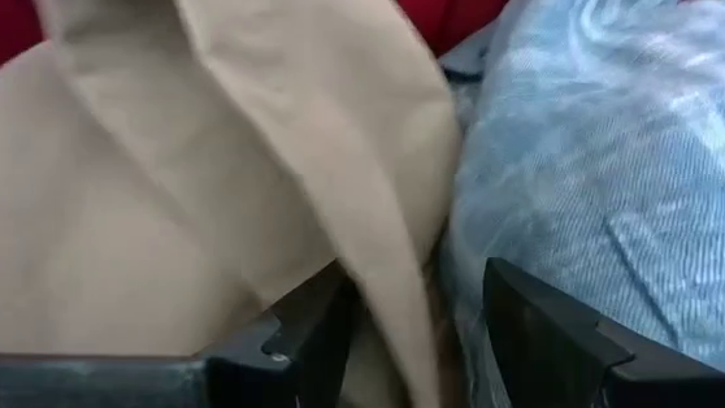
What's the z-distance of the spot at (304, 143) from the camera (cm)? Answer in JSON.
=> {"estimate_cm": 10.1}
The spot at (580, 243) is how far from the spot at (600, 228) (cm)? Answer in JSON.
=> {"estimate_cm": 0.5}
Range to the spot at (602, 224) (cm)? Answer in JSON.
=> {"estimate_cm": 9.1}
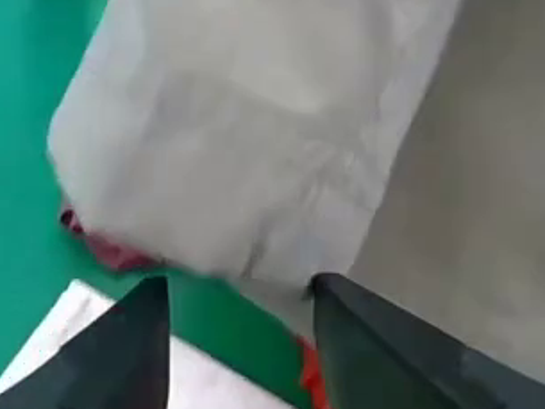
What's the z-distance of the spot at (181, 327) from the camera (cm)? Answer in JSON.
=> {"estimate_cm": 40.2}
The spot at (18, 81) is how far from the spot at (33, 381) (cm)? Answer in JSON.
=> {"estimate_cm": 50.1}
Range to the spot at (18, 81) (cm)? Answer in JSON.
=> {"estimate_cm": 50.0}
